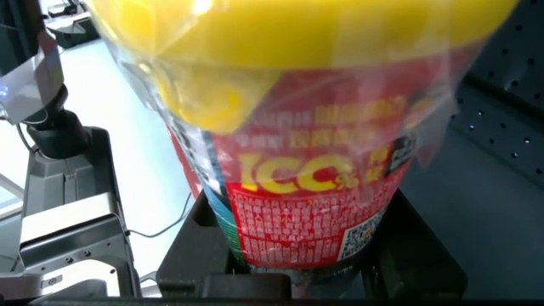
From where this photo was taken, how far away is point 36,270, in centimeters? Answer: 43.2 cm
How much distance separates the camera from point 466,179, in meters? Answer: 0.322 m
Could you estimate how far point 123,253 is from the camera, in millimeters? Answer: 466 mm
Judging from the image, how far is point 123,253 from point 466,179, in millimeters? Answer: 516 mm
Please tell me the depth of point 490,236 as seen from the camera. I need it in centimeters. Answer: 29.3 cm
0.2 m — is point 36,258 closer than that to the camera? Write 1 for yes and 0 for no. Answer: 0
